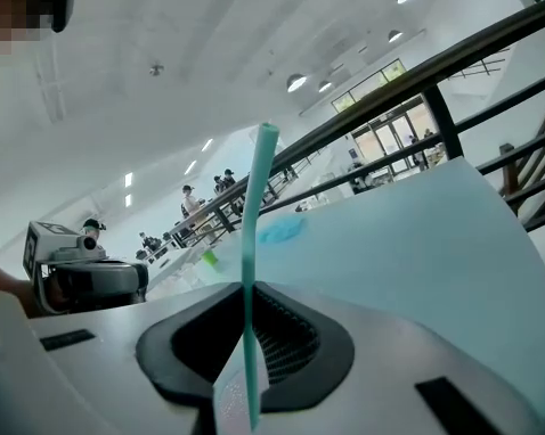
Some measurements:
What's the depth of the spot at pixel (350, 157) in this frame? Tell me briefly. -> 7.57 meters.
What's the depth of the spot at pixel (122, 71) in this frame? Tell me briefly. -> 1.56 meters.
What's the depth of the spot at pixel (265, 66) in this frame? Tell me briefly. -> 3.90 meters.
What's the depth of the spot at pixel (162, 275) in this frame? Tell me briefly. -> 1.49 meters.
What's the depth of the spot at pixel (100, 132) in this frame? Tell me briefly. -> 1.82 meters.
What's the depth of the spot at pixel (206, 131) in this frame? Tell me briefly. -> 3.49 meters.
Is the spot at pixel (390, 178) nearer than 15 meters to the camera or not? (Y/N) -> Y.
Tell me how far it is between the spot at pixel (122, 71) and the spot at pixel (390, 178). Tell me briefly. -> Approximately 9.61 meters.
